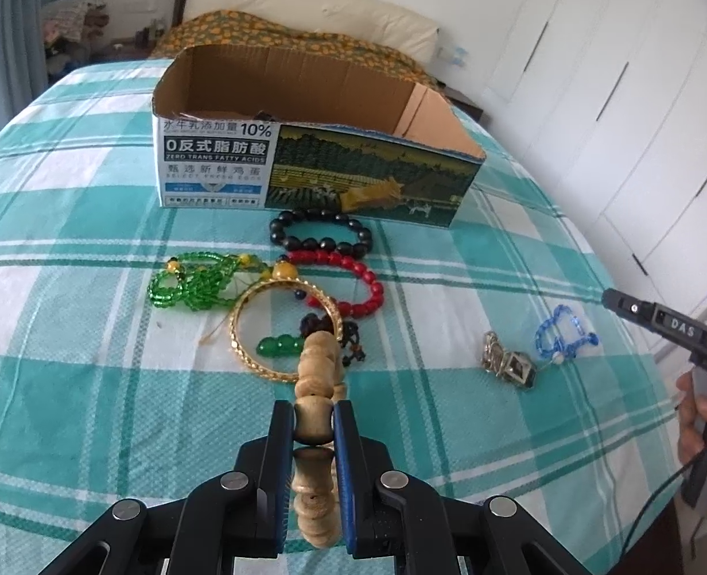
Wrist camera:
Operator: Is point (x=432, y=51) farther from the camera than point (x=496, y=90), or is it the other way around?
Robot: point (x=496, y=90)
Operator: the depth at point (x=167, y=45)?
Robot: 1.42m
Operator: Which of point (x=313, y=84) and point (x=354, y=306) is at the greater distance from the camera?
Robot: point (x=313, y=84)
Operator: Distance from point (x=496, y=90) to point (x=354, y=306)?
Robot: 2.97m
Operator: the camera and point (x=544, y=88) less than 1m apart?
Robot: no
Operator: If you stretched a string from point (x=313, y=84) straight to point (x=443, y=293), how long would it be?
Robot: 0.29m
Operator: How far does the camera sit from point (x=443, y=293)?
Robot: 0.28m
